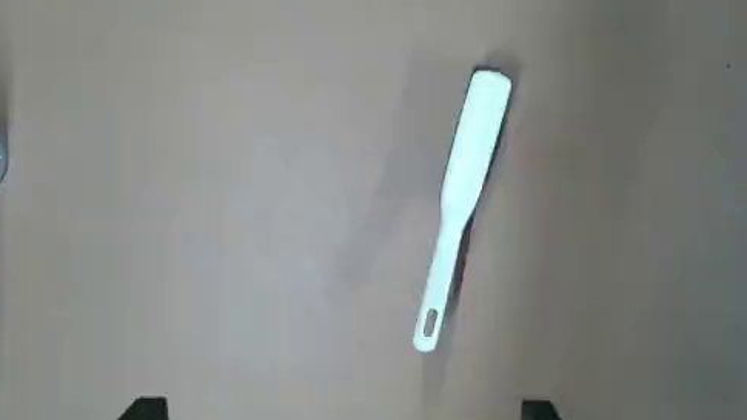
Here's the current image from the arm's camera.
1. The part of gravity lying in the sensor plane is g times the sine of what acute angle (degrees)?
10
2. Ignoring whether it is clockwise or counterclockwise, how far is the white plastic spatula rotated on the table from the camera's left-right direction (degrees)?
75
